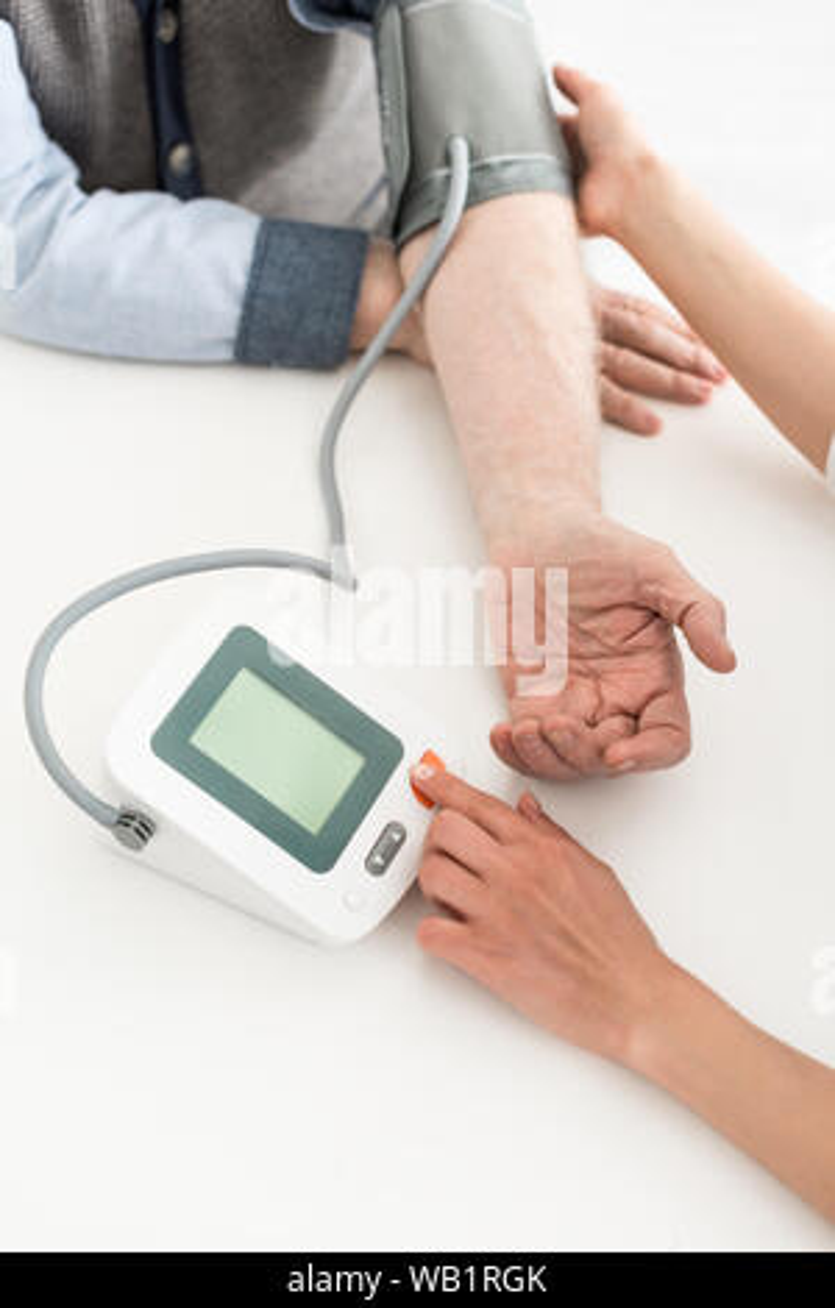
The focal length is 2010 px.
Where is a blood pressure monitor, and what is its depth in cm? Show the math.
Pixel: (274, 772)
Endpoints: (171, 649), (391, 908)
Apparent size = √((391 − 171)² + (908 − 649)²) = 340 px
Real size ≈ 15.3 cm
Depth = focal length × real size / apparent size = 2010 × 15.3 / 340 = 90.5 cm
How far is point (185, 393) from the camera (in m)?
1.080
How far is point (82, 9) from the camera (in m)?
1.074
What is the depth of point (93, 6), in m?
1.076
